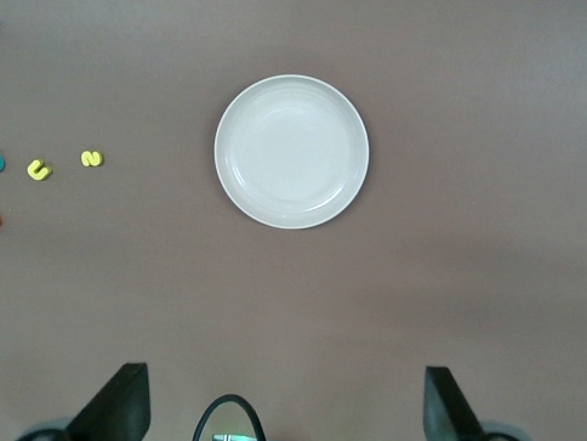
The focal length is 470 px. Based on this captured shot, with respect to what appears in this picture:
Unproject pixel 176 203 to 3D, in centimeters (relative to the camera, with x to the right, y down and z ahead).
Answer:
(-16.1, -2.4, 65.8)

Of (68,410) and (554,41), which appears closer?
(554,41)

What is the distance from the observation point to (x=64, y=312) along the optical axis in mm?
713

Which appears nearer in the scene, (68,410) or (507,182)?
(507,182)

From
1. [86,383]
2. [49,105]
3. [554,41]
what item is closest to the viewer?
[554,41]

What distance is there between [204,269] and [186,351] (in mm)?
136

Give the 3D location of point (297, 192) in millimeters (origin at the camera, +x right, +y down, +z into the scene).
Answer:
(6, -38, 640)

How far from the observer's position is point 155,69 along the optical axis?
61.2 cm

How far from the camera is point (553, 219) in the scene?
63.1cm

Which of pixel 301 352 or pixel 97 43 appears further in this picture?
pixel 301 352

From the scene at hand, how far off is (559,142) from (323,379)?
0.479m

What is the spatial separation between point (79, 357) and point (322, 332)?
369mm

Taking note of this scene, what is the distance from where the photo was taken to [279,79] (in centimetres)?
58.6

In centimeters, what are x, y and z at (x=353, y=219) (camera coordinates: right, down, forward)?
(8.4, -0.2, 64.8)

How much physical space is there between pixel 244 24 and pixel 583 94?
452mm

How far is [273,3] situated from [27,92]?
0.345m

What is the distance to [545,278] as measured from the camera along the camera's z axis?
654 mm

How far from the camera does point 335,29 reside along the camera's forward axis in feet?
1.918

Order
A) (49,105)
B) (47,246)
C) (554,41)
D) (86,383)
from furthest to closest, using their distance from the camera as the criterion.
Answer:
(86,383), (47,246), (49,105), (554,41)

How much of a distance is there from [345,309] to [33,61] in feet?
1.756

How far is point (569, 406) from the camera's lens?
2.316ft

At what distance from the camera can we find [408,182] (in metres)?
0.630

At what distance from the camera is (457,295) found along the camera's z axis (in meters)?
0.668
